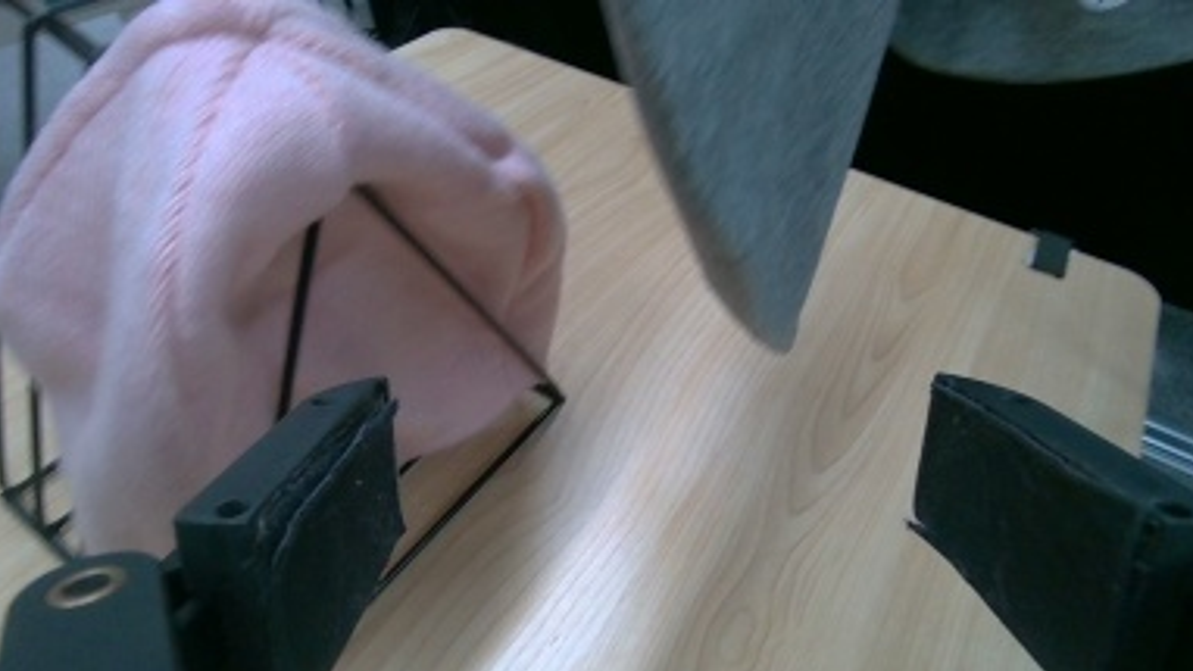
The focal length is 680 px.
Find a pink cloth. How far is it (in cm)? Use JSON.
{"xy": [242, 113], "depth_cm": 12.4}
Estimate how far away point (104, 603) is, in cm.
5.8
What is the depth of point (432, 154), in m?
0.157
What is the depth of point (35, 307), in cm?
14.3
